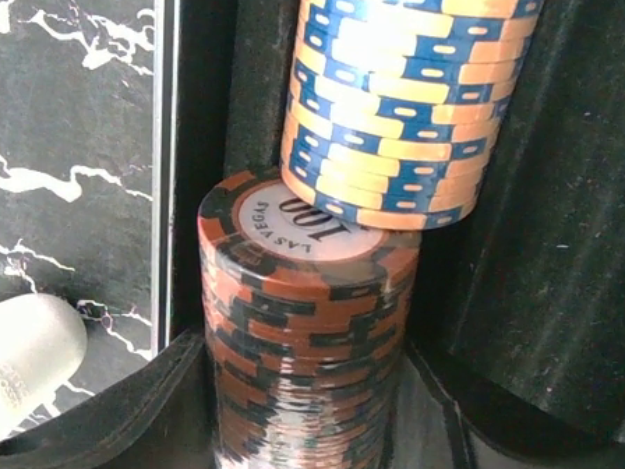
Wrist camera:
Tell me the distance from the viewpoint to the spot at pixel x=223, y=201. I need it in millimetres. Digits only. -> 112
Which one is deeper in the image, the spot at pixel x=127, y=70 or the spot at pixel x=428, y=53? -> spot at pixel x=127, y=70
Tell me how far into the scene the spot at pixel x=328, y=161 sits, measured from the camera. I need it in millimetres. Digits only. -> 103
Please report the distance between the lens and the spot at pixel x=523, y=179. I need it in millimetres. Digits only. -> 124
